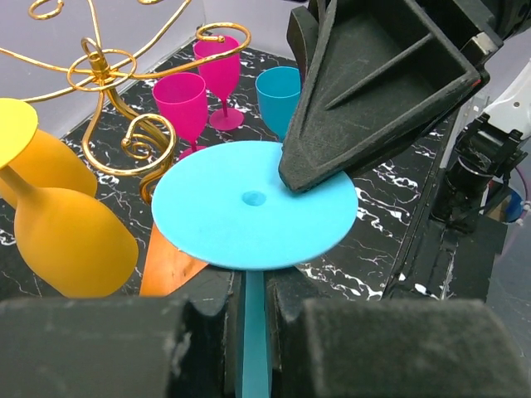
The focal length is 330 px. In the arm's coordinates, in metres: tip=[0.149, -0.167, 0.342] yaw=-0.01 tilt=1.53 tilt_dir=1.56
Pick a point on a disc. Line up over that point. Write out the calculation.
Disc: at (224, 206)
Spot straight below the gripper: (255, 242)
Offset right in the image ≈ -0.010 m
Offset up in the image ≈ -0.007 m, after correcting for the viewing angle (in raw pixels, the point is above the landing spot)
Image right, in the arm's axes = (cos(yaw), sin(yaw)) = (cos(-0.01), sin(-0.01)) = (1.000, -0.010)
Image up, in the arm's axes = (-sin(yaw), cos(yaw)) = (0.010, 1.000)
Move = offset right · image right + offset up · image up = -0.010 · (1.000, -0.010) + (-0.007) · (0.010, 1.000) = (-0.010, -0.007) m
Goal = tip + move = (0.149, -0.167) + (-0.010, -0.007) = (0.139, -0.174) m
Distance to move = √((-0.010)² + (-0.007)²) = 0.012 m
Lined up before moving (within 0.02 m)? 0.012 < 0.02, so yes
